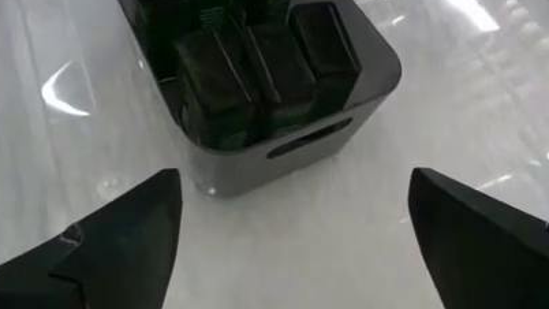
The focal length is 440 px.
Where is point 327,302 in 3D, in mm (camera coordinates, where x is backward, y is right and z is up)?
(-279, 32, -89)

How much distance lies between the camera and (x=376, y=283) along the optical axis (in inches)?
11.35

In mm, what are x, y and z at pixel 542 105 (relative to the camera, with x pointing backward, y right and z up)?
(-376, 227, 41)

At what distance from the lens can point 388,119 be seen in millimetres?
349

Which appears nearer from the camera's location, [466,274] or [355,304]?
[466,274]

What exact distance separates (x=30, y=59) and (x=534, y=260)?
0.36 m

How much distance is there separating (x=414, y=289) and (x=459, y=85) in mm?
180

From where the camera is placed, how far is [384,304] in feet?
0.93

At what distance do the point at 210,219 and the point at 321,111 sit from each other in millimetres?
102

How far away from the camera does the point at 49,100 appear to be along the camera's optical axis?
0.32 meters

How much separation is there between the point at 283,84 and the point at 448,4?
264mm

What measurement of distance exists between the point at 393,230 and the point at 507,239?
0.24 metres

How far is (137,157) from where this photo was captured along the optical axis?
0.30 meters

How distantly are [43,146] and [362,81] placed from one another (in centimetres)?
21.7

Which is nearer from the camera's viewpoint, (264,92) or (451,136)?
(264,92)

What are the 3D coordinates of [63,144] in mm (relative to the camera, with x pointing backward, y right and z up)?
(-302, -145, 7)

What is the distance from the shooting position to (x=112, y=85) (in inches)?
12.96

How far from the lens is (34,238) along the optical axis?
27.2 centimetres

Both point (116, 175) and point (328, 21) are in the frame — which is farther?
point (116, 175)

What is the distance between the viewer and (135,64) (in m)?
0.34

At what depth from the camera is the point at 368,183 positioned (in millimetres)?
320

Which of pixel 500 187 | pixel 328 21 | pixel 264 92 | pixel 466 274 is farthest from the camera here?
pixel 500 187

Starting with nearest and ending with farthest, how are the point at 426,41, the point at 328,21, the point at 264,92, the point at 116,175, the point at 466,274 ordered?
the point at 466,274, the point at 264,92, the point at 328,21, the point at 116,175, the point at 426,41
